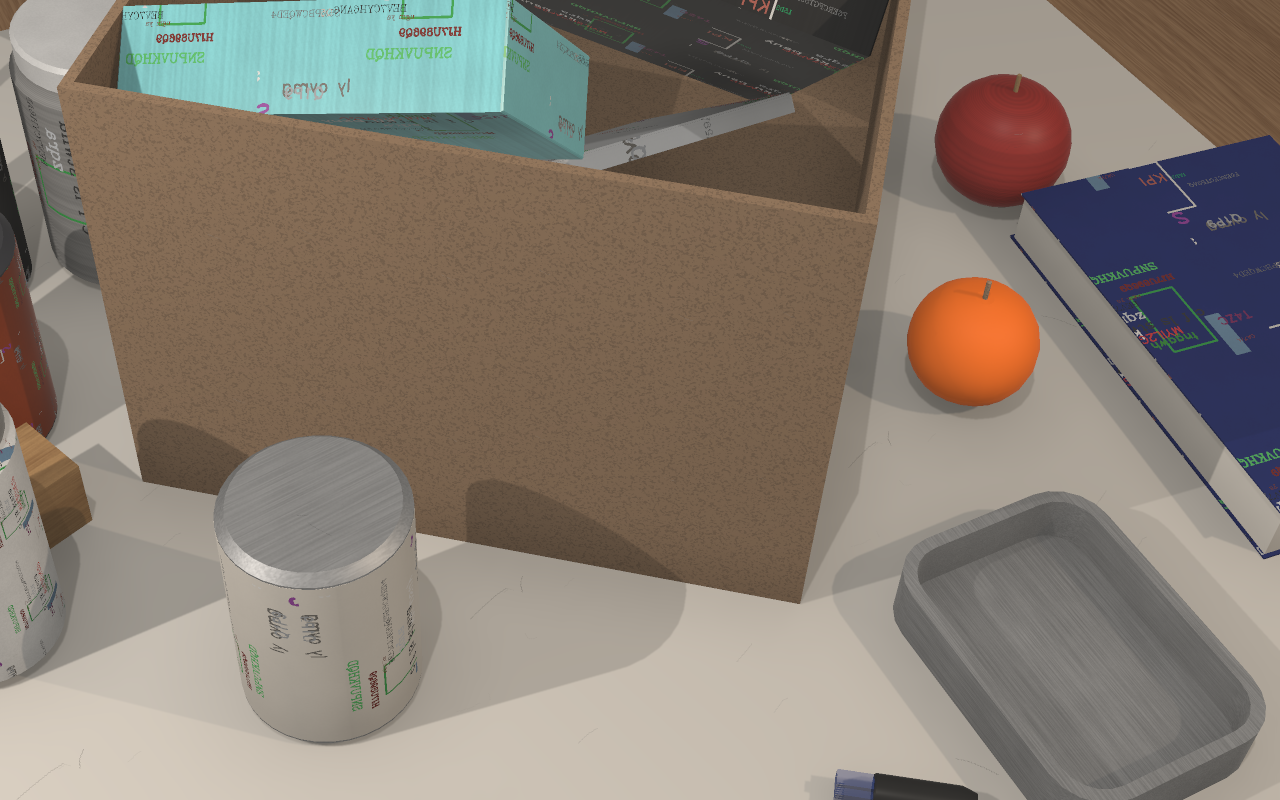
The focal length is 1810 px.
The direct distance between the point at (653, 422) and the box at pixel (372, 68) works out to 178 millimeters.
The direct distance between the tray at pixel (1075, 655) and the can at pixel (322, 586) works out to 329 millimeters.
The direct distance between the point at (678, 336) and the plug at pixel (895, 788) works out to 200 millimeters.
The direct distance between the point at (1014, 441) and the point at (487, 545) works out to 258 millimeters.
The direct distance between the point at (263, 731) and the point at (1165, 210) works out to 528 millimeters.
